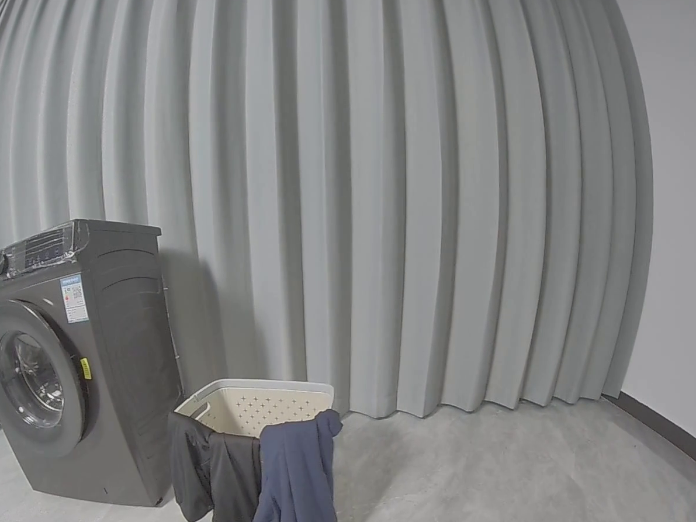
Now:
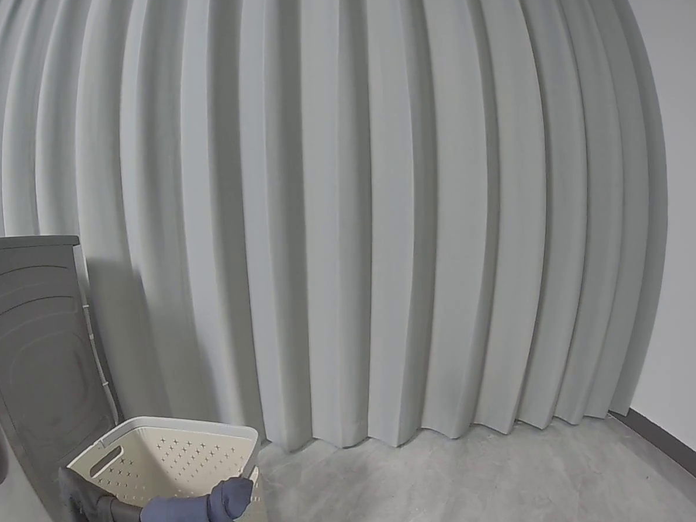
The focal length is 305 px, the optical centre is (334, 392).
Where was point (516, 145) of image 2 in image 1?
[522, 168]
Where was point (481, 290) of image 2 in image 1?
[492, 286]
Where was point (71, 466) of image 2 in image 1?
[177, 411]
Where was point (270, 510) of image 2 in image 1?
hidden
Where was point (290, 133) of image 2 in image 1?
[342, 154]
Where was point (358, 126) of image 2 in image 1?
[397, 151]
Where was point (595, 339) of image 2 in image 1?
[588, 330]
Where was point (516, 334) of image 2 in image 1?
[520, 324]
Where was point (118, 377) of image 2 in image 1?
[184, 354]
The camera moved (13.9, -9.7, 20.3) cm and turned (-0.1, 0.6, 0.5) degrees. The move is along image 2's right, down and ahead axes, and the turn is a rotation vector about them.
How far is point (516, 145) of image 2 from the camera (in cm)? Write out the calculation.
Same point in image 1: (522, 168)
Lens distortion: too large to triangulate
Depth by eye ≈ 72.8 cm
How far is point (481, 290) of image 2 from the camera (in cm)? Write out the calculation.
Same point in image 1: (492, 286)
Lens distortion: too large to triangulate
Depth by eye ≈ 88.9 cm
